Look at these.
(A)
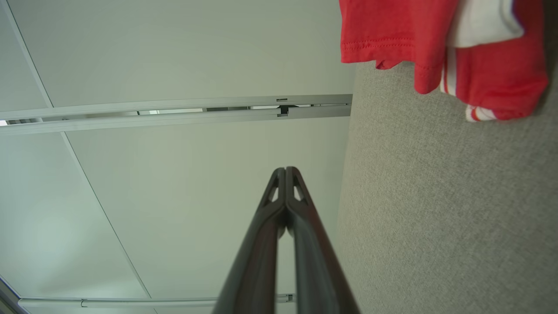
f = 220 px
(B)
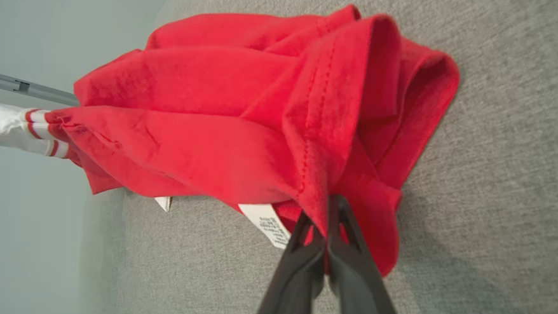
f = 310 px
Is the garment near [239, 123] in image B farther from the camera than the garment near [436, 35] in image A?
Yes
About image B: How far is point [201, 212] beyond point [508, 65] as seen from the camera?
About 13.1cm
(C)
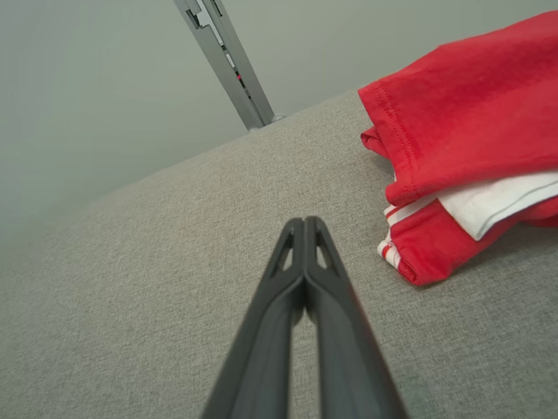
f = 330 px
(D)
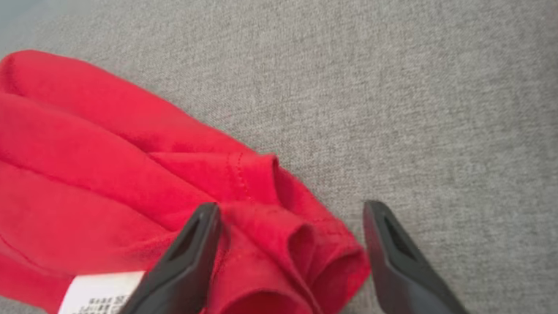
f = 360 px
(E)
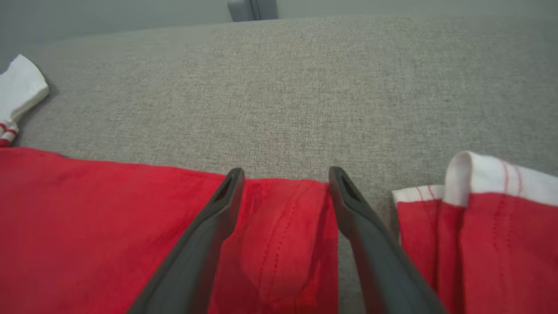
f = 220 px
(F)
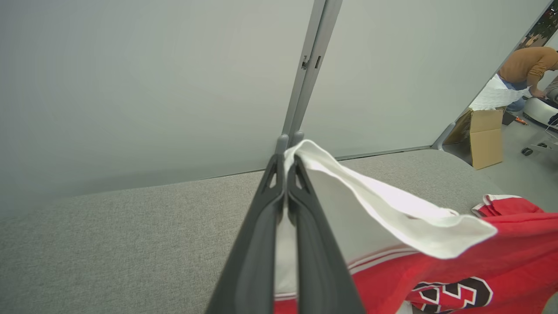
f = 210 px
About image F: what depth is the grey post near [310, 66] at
About 48.1cm
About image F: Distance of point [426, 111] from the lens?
About 76.8cm
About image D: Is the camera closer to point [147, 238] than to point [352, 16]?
Yes
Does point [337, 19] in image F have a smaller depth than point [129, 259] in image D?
No
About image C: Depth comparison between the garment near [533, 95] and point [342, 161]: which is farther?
Point [342, 161]
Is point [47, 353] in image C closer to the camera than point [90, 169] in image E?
No
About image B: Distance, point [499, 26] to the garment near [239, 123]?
About 10.9cm
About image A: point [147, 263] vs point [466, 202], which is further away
Point [147, 263]
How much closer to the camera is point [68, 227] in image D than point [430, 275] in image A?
3.8cm
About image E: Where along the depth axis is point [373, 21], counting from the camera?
About 17.8cm
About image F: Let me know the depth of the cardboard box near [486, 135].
About 102.4cm
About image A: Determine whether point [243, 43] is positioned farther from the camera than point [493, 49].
Yes
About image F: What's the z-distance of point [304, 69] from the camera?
About 48.2cm
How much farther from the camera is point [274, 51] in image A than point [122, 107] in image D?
36.6cm
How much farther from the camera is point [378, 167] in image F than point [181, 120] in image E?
27.0cm
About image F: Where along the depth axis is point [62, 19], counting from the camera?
About 27.2cm
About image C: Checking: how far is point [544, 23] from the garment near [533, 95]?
About 6.1cm
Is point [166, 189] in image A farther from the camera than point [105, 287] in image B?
Yes
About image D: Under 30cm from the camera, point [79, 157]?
Yes
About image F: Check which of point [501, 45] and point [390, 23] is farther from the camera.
Point [501, 45]
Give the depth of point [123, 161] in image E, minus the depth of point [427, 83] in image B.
3.2cm
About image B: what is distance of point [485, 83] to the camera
About 9.6cm
